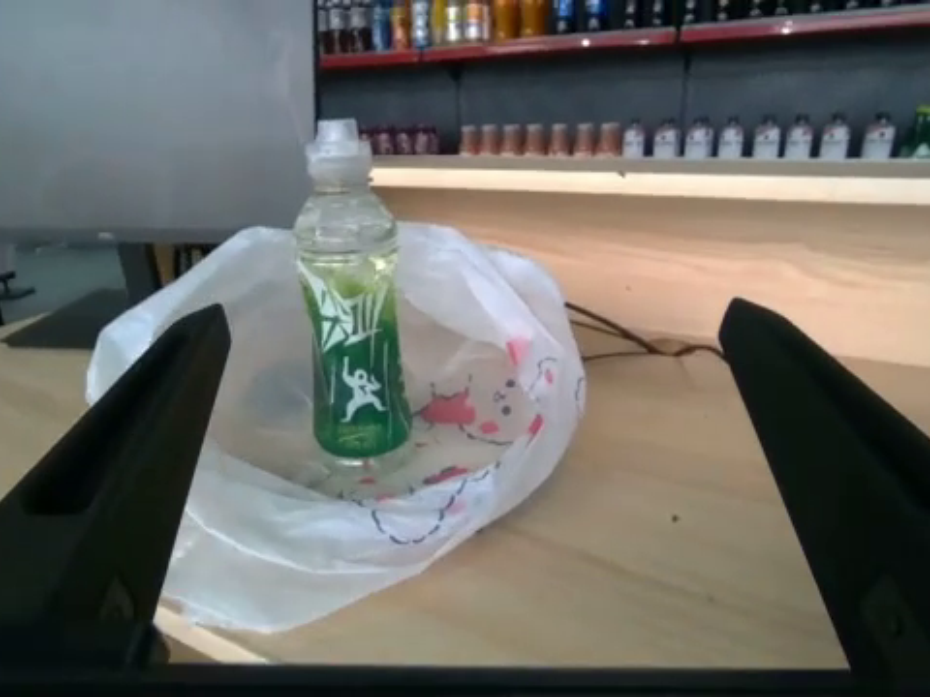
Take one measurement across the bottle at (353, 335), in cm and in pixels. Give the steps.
Actual span: about 23.2 cm
Opposite edges: (336, 121), (364, 467)
Span in pixels = sqrt((364 - 336)^2 + (467 - 121)^2) = 347 px
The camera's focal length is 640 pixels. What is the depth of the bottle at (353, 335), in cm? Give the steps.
Distance = focal length * actual span / span in pixels = 640 * 23.2 / 347 = 42.8 cm
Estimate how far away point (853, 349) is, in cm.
60.8
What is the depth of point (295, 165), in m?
0.69
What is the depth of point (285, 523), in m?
0.38
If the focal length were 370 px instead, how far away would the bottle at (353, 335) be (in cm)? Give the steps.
Distance = focal length * actual span / span in pixels = 370 * 23.2 / 347 = 24.7 cm
